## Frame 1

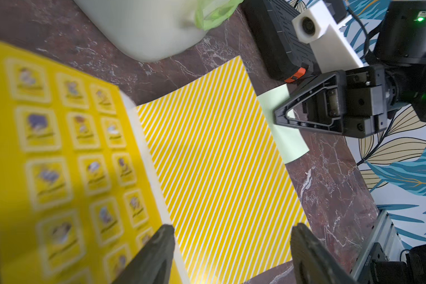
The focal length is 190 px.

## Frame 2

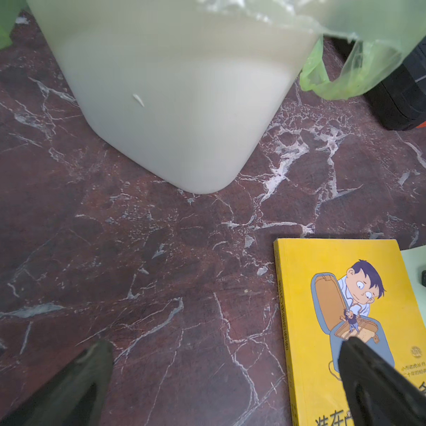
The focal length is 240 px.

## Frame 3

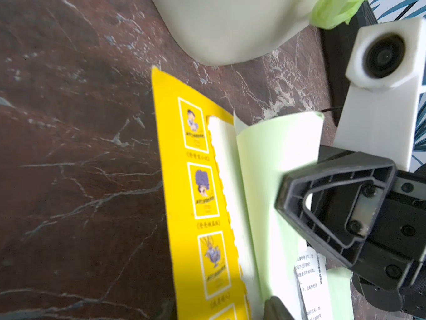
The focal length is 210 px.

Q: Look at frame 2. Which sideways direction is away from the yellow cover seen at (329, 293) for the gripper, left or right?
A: left
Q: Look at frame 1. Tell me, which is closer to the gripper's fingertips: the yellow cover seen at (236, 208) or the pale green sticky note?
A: yellow cover
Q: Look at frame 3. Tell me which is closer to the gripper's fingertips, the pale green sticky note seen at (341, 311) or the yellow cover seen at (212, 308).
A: yellow cover
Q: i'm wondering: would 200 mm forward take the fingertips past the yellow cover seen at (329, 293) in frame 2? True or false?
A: true
